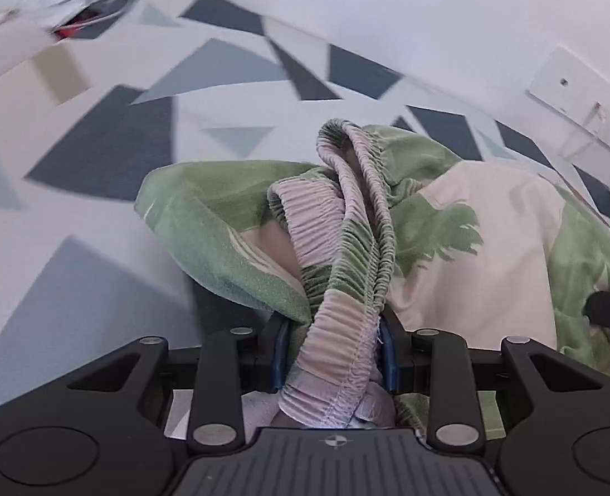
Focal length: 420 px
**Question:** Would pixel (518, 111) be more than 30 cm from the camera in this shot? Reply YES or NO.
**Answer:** YES

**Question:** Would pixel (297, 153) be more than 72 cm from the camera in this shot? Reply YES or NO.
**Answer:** NO

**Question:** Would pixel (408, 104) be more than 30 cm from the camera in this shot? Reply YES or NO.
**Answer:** YES

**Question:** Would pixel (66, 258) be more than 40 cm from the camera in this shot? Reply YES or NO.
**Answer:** NO

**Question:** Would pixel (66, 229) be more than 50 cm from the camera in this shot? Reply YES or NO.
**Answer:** NO

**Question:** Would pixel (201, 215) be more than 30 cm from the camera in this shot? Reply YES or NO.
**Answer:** NO

